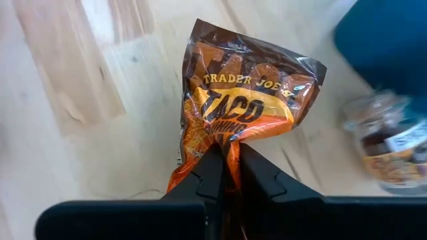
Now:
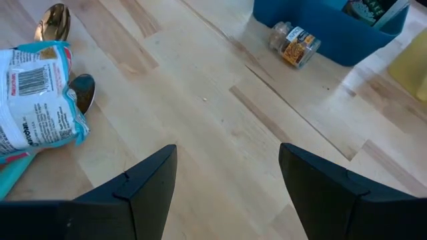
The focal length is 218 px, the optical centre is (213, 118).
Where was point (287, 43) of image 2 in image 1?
[384, 151]
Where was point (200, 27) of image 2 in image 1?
hidden
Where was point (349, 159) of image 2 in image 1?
out of view
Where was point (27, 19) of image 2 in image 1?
out of view
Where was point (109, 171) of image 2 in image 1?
out of view
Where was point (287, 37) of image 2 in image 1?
[390, 139]
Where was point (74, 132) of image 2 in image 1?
out of view
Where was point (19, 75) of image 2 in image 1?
out of view
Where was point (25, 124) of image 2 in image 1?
out of view
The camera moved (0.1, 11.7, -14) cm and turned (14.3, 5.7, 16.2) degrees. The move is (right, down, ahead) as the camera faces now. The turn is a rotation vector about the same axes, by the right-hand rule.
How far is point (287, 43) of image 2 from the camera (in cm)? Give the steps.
Match in image 1: (384, 151)
Lens distortion: small
Corrected for the turn = (384, 151) rotated by (-14.3, -5.7, -16.2) degrees = (367, 158)
Disparity in y = 158 - 43 = 115 px
Pixels from centre = 158 - 118 = 40 px
Depth = (focal length * move down - pixels from centre * move ahead) / disparity = (218 * 11.7 - 40 * (-14)) / 115 = (2550.6 - (-560)) / 115 = 3110.6 / 115 = 27.0 cm
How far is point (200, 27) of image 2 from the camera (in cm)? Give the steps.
Match in image 1: hidden, so can't triangulate
Estimated depth ~ 31.0 cm
